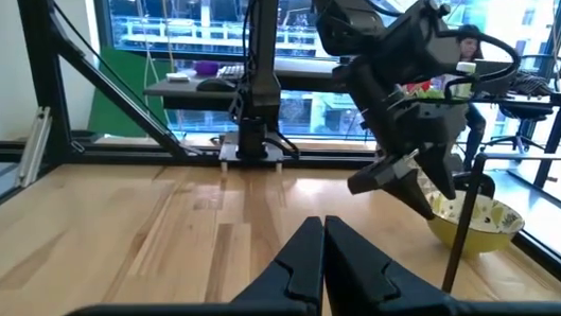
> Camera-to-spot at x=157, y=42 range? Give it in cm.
326.7 cm
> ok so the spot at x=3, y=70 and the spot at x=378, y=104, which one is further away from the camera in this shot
the spot at x=3, y=70
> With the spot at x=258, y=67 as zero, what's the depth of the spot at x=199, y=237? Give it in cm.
-16.4 cm
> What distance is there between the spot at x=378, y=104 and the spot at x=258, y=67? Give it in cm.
28.2 cm
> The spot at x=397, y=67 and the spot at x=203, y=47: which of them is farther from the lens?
the spot at x=203, y=47
